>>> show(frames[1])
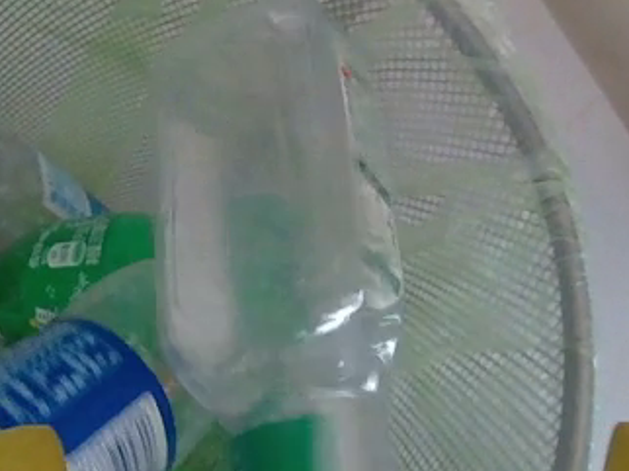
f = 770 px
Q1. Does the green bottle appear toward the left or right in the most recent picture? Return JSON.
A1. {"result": "left"}

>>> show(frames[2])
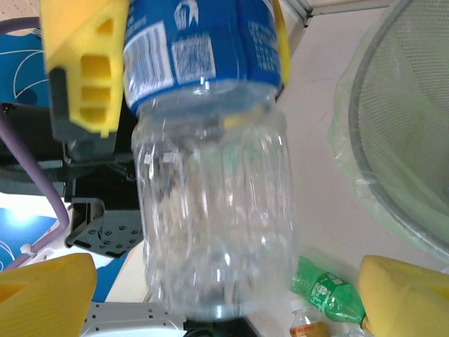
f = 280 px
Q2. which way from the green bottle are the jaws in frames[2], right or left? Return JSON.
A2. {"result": "left"}

